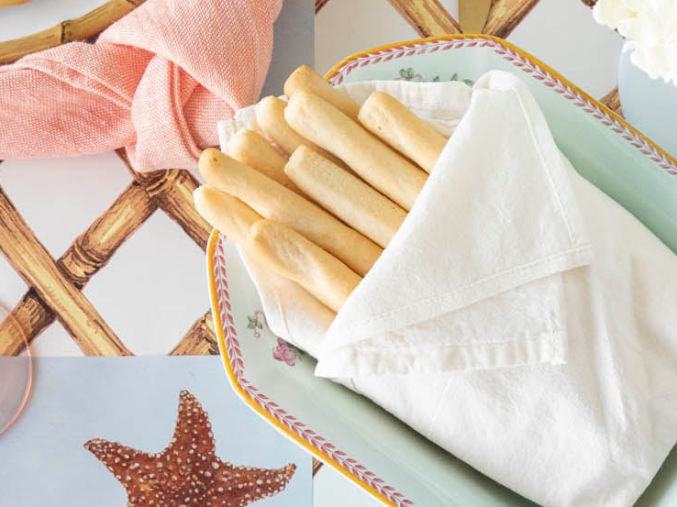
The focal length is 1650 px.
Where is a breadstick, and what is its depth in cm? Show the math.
Location: (288, 209)
Edge pixels: (201, 158), (374, 260)
Apparent size = √((374 − 201)² + (260 − 158)²) = 201 px
Actual size ≈ 7.7 cm
Depth = focal length × actual size ÷ apparent size = 1650 × 7.7 ÷ 201 = 63.2 cm
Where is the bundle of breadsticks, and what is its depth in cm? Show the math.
Location: (318, 183)
Edge pixels: (226, 235), (426, 122)
Apparent size = √((426 − 226)² + (235 − 122)²) = 230 px
Actual size ≈ 8.7 cm
Depth = focal length × actual size ÷ apparent size = 1650 × 8.7 ÷ 230 = 62.4 cm
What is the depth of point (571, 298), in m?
0.620
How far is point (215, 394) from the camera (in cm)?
73.4
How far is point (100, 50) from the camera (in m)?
0.703
